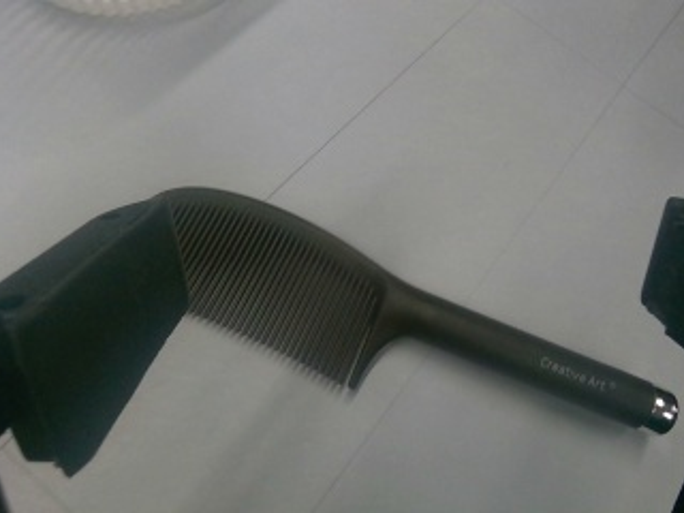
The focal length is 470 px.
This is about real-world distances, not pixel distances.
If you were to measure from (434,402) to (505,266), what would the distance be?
0.067 m

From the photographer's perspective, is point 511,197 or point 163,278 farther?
point 511,197

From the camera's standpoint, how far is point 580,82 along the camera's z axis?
0.239 meters

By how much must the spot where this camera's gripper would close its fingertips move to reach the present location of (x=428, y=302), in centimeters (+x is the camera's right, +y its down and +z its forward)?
(1.8, 2.2, 6.6)

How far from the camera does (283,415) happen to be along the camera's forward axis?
17.0cm

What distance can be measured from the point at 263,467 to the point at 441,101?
0.179 metres

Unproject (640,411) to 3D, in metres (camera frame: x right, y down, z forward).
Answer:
(0.109, 0.057, 0.159)

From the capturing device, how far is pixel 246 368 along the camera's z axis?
0.575ft

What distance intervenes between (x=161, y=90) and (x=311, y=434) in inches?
6.40

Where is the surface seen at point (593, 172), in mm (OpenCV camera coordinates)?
(124, -42, 218)

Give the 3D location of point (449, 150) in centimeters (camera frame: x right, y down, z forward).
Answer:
(5.1, -5.0, 21.6)

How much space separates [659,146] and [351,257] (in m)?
0.177

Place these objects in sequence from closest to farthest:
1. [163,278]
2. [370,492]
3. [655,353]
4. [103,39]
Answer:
[163,278] < [370,492] < [655,353] < [103,39]

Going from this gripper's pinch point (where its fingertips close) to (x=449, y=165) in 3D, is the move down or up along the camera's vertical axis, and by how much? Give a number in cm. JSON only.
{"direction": "up", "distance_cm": 3.8}

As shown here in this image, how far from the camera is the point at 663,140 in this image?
22.9 cm

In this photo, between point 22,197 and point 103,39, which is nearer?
point 22,197

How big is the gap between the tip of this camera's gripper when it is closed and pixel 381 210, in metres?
0.097

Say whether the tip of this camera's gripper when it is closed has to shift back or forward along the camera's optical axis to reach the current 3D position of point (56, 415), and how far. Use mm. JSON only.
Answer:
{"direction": "back", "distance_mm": 43}

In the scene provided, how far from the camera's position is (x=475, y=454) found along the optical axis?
0.169 meters

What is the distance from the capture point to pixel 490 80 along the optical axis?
23.4 cm

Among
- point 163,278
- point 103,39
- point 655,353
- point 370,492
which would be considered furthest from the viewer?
point 103,39

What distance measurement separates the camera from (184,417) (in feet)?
0.551

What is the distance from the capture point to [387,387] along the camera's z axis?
175 mm

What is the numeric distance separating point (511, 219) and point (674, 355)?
9.1cm

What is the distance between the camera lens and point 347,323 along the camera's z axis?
0.177m

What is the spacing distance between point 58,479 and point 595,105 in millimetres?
283

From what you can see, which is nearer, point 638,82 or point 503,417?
point 503,417
